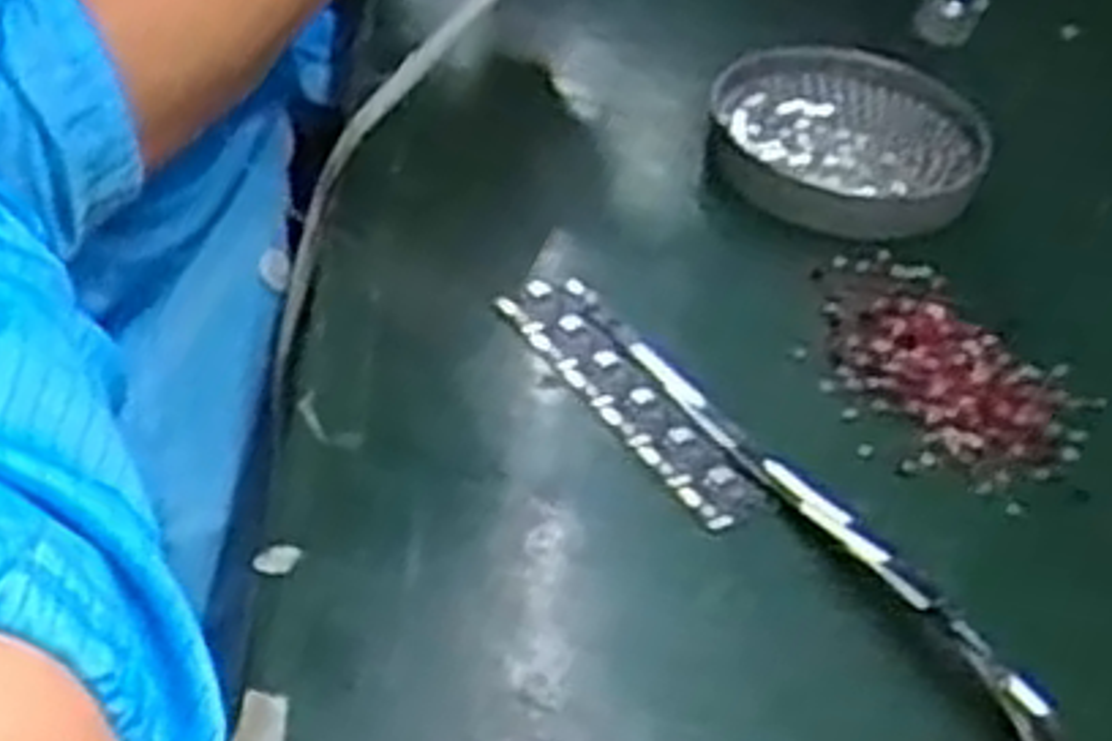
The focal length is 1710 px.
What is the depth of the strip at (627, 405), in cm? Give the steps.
Edge pixels: (526, 283), (734, 526)
Physical size ~ 11.3 cm
Size in the image = sqrt((734 - 526)**2 + (526 - 283)**2) = 320 px
Depth = focal length * physical size / size in the image = 1710 * 11.3 / 320 = 60.4 cm
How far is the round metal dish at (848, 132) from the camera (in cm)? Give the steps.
Edge pixels: (709, 110), (987, 172)
Physical size ~ 12.1 cm
Size in the image = sqrt((987 - 709)**2 + (172 - 110)**2) = 285 px
Depth = focal length * physical size / size in the image = 1710 * 12.1 / 285 = 72.6 cm
